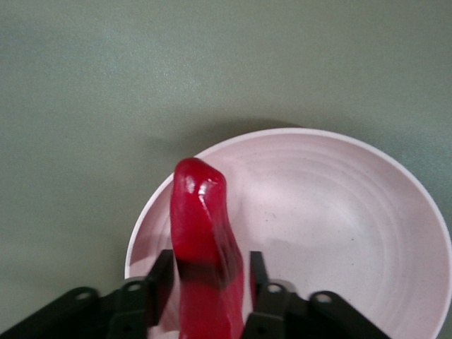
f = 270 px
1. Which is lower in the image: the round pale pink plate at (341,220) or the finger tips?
the finger tips
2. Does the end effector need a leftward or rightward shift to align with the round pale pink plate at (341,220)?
right
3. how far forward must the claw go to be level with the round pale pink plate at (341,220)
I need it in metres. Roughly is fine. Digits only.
0.02
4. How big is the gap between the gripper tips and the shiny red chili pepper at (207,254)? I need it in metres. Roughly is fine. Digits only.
0.04
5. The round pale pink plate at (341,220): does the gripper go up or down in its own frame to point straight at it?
up
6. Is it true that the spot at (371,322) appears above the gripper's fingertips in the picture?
no
